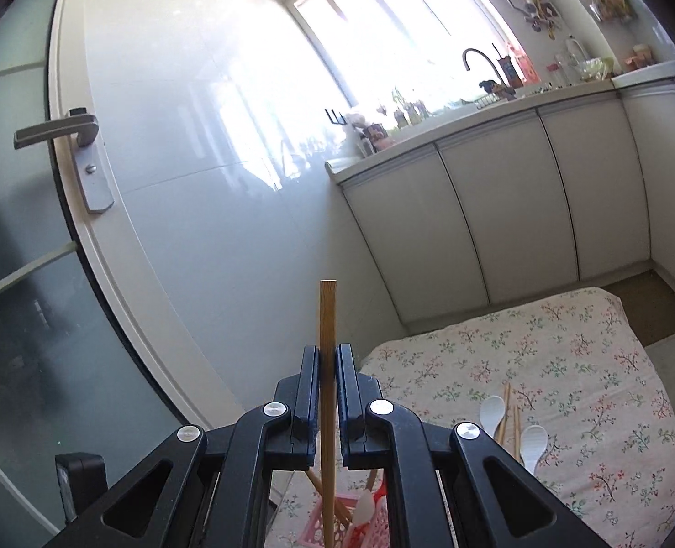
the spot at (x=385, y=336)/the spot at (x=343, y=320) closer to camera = spot at (x=343, y=320)
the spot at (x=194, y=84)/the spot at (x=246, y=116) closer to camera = spot at (x=194, y=84)
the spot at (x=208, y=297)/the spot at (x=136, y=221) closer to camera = spot at (x=136, y=221)
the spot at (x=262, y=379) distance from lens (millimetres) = 557
